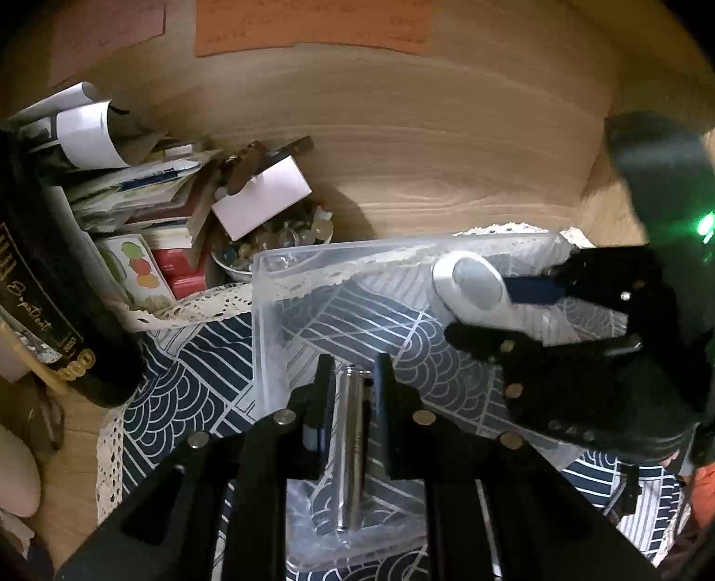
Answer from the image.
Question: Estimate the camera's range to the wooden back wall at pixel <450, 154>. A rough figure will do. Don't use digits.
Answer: Twenty-eight centimetres

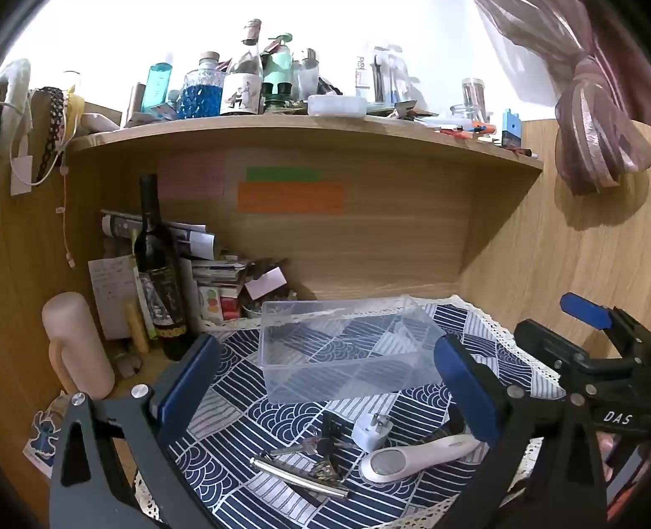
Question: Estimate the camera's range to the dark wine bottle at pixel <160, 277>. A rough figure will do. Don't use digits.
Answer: Thirty-one centimetres

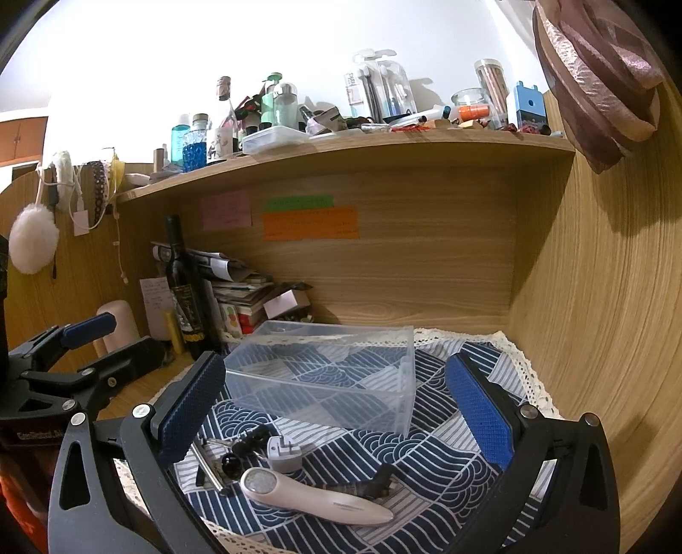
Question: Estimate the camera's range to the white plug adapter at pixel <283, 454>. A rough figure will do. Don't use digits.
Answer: Twenty-three centimetres

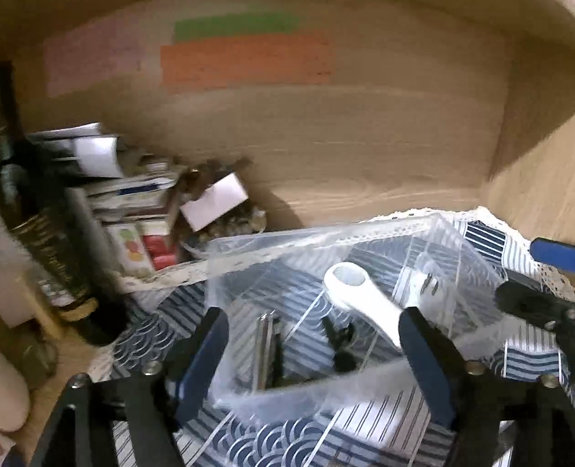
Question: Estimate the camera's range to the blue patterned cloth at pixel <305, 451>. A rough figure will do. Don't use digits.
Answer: Seventeen centimetres

